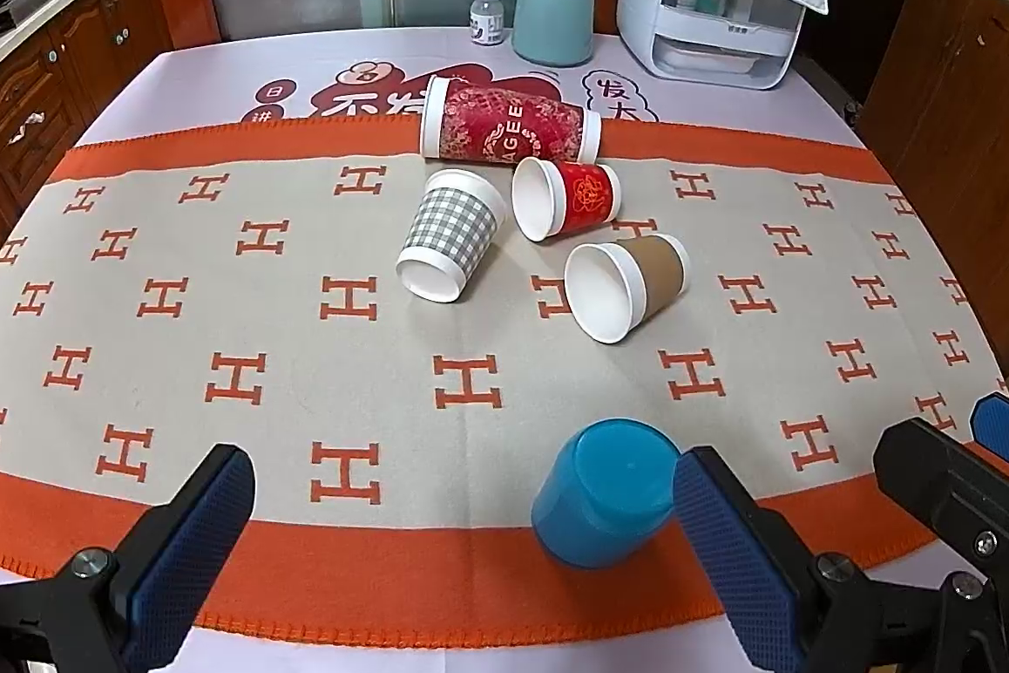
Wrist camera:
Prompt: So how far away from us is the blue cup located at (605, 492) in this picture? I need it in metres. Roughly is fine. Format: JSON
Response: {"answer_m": 0.23}

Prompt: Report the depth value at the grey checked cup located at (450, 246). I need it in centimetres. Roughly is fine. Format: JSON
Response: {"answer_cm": 39}

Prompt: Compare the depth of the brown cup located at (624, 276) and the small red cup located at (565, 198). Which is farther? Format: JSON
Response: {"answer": "small red cup"}

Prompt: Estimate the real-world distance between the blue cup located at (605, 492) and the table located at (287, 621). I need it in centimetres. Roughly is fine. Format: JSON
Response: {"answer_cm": 20}

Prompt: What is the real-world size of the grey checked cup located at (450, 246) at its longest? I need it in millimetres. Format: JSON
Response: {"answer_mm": 105}

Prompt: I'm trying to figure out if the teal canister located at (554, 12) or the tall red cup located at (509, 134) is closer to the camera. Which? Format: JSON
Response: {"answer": "tall red cup"}

